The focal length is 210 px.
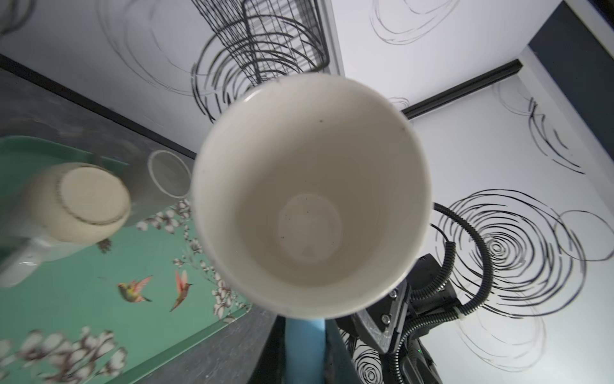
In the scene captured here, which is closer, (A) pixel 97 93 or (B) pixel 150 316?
(B) pixel 150 316

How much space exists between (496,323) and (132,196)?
84.8 centimetres

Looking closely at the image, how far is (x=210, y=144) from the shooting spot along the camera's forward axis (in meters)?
0.07

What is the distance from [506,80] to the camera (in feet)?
2.19

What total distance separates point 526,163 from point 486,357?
0.50 m

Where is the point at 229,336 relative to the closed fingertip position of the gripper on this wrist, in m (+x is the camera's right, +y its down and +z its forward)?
(-0.169, 0.247, 0.390)

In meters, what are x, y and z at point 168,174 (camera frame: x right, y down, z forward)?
(-0.206, -0.029, 0.324)

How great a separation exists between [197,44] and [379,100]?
0.42 m

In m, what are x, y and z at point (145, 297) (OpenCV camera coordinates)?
(-0.255, 0.153, 0.343)

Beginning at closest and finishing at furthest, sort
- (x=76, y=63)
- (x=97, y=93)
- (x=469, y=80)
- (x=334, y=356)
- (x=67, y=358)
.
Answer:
(x=334, y=356)
(x=67, y=358)
(x=76, y=63)
(x=97, y=93)
(x=469, y=80)

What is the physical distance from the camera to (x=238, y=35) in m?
0.38

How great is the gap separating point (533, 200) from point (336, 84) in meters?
0.80

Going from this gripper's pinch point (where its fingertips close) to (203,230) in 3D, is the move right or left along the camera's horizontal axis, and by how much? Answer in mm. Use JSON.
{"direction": "left", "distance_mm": 31}

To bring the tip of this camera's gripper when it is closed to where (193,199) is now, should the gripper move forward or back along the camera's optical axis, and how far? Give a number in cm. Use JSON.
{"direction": "back", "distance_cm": 2.8}

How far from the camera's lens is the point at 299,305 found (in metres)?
0.06

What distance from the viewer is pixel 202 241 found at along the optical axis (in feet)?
0.21

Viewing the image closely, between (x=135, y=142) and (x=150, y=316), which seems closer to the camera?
(x=150, y=316)

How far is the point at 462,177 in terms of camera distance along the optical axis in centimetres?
65.0

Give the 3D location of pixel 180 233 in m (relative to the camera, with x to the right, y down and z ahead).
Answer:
(-0.258, 0.074, 0.444)

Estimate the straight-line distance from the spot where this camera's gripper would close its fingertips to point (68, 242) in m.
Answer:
0.28

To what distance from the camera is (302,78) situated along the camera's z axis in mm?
77

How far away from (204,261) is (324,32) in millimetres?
490

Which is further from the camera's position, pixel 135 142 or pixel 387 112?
pixel 135 142

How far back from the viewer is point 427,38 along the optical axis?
481 mm

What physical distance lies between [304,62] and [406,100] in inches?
15.10

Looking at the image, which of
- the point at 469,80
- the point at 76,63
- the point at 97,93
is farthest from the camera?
the point at 469,80

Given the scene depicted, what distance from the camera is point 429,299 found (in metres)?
0.26
